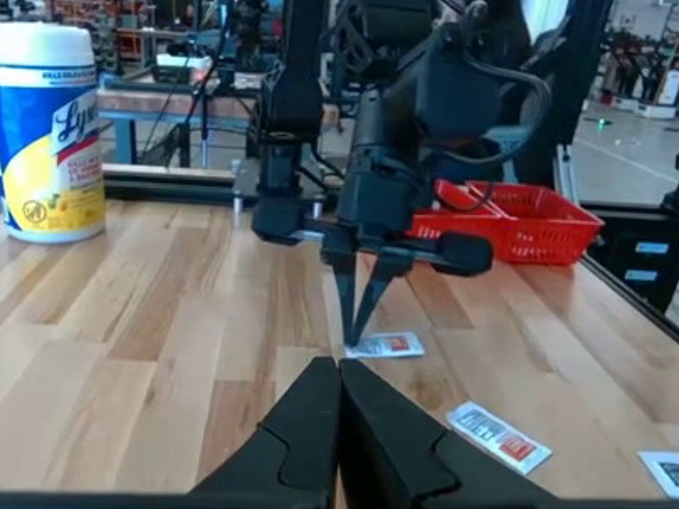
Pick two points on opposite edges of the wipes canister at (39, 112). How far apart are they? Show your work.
Physical size ≈ 21.4 cm
Edge pixels: (33, 22), (50, 243)
Size in pixels = √((50 - 33)² + (243 - 22)²) = 222 px
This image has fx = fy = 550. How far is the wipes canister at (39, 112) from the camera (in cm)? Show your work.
Distance from the camera = focal length × physical size / size in pixels = 550 × 21.4 / 222 = 53.0 cm
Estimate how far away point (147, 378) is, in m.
0.39
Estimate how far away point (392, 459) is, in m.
0.07
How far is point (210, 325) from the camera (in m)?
0.46
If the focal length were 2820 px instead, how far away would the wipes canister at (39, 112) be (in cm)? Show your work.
Distance from the camera = focal length × physical size / size in pixels = 2820 × 21.4 / 222 = 271.8 cm
